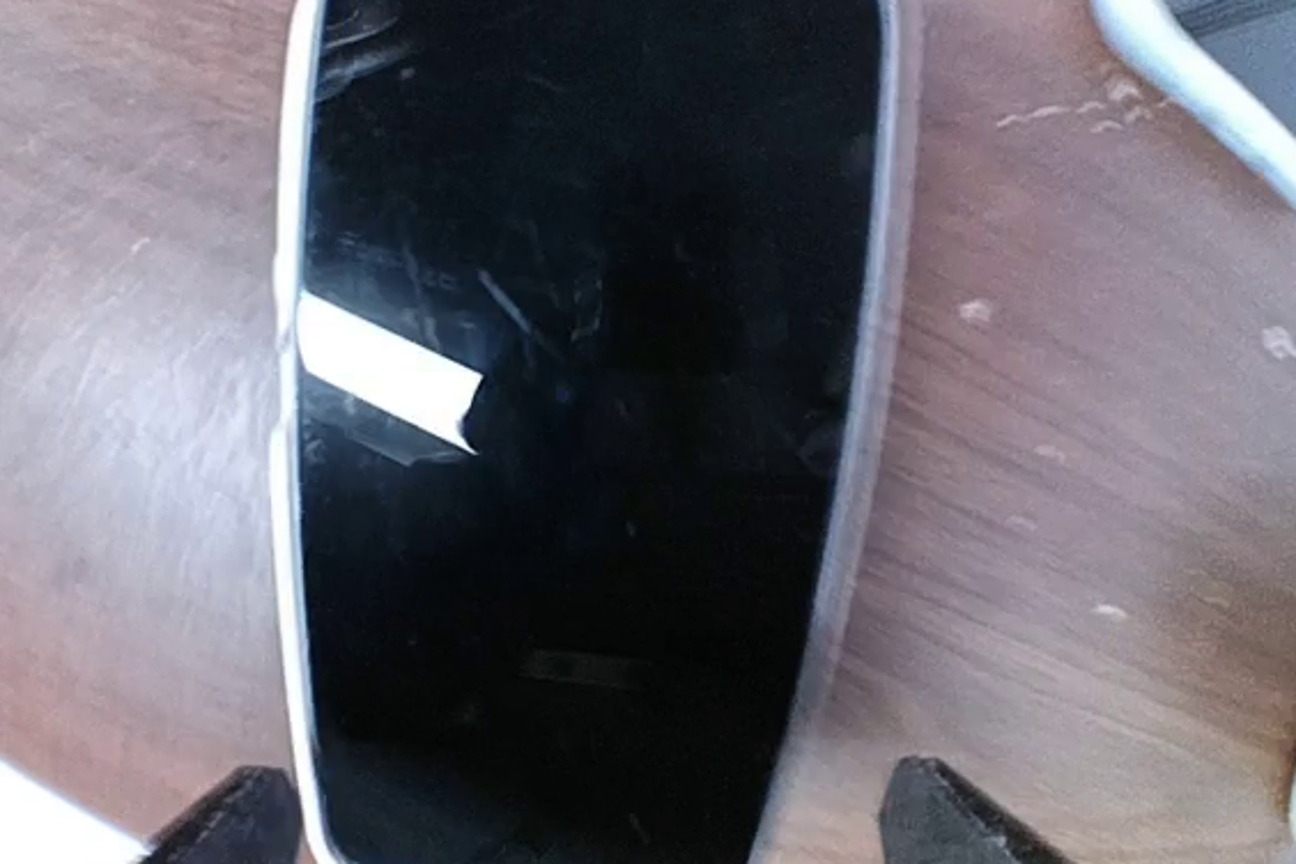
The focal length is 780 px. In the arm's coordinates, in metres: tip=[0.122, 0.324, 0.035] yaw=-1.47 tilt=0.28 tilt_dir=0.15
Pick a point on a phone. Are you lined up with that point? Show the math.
Phone: at (598, 132)
Where the gripper would land: (590, 757)
Gap right in the picture ~ 0.003 m
Gap up in the picture ~ 0.087 m
Picture right, in the arm's axes = (cos(yaw), sin(yaw)) = (cos(-1.47), sin(-1.47)) = (0.101, -0.995)
Picture up, in the arm's axes = (-sin(yaw), cos(yaw)) = (0.995, 0.101)
Move = gap right * picture right + gap up * picture up = 0.003 * (0.101, -0.995) + 0.087 * (0.995, 0.101) = (0.087, 0.006) m
Goal = tip + move = (0.122, 0.324) + (0.087, 0.006) = (0.209, 0.330) m
Distance to move = sqrt(0.087**2 + 0.006**2) = 0.087 m
Lined up (within 0.02 m)? 0.087 >= 0.02, so no
